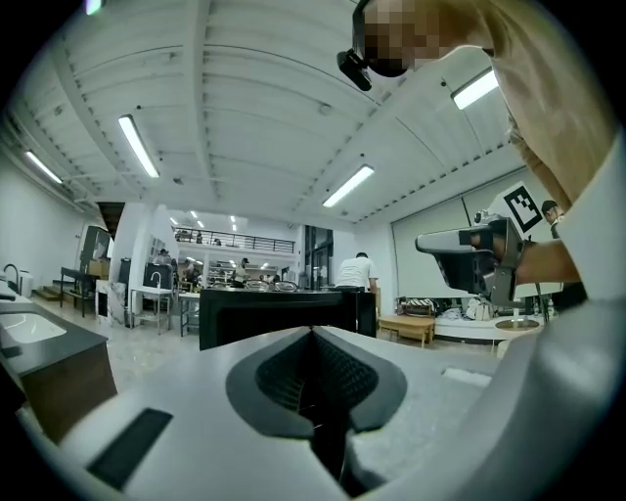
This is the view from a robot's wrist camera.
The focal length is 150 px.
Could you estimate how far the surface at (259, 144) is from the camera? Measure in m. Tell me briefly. Looks like 1.78 m.
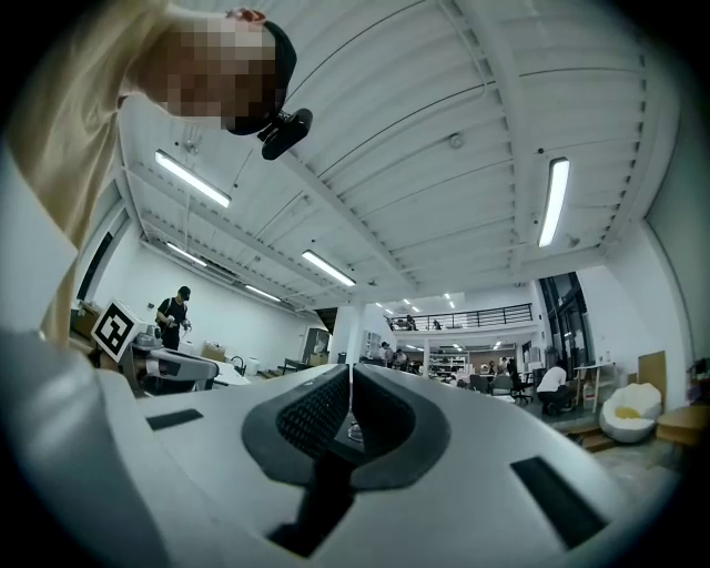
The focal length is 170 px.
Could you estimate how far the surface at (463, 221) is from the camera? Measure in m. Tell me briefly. Looks like 1.94 m.
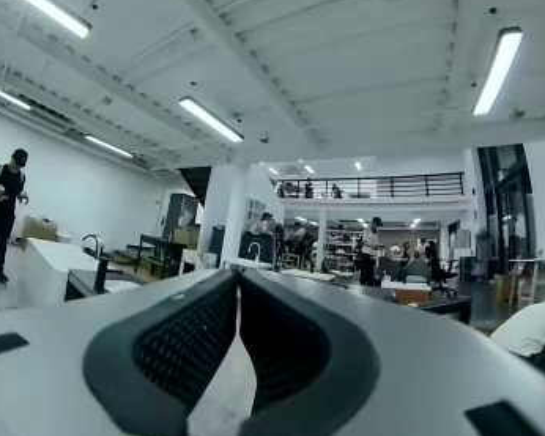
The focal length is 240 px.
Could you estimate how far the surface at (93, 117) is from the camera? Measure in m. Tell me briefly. Looks like 3.73 m.
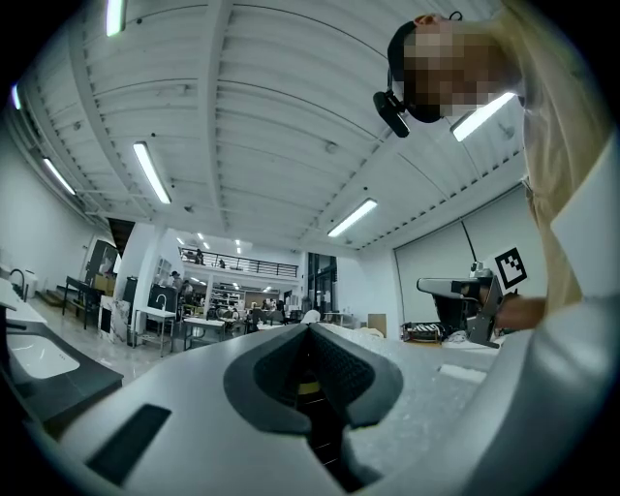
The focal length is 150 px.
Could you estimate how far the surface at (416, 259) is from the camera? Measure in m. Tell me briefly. Looks like 3.04 m.
